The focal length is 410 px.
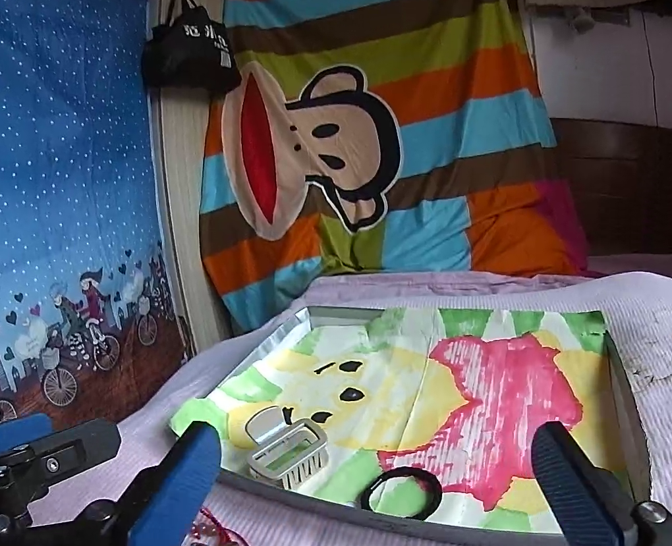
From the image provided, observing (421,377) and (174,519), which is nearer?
(174,519)

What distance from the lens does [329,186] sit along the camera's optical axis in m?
1.37

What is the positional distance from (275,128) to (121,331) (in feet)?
2.83

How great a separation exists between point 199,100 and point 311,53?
18.95 inches

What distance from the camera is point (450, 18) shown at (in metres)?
1.33

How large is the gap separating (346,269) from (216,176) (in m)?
0.59

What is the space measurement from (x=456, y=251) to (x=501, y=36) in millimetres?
899

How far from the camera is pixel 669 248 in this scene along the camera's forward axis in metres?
1.21

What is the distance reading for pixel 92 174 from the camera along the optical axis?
0.89 metres

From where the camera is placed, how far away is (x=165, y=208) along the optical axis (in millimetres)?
1258

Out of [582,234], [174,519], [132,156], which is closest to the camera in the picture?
[174,519]

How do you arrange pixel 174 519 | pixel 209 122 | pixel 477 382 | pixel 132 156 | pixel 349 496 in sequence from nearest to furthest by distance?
pixel 174 519 → pixel 349 496 → pixel 477 382 → pixel 132 156 → pixel 209 122

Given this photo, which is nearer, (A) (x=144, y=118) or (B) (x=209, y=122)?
(A) (x=144, y=118)

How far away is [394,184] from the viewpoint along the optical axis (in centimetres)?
138.2

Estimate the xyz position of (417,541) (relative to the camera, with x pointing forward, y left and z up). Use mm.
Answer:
(203, -47, -162)

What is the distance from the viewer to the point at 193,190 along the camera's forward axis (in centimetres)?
137.1

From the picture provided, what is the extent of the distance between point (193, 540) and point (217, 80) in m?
1.39

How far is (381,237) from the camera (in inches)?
50.34

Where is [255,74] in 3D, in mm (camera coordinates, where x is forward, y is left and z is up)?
(1400, 318, 761)

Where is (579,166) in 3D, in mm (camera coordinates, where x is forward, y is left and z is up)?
(1307, -911, 430)

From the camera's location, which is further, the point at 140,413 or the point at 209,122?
the point at 209,122

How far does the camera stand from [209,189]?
1.41 m

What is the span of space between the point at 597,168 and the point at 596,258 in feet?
1.26
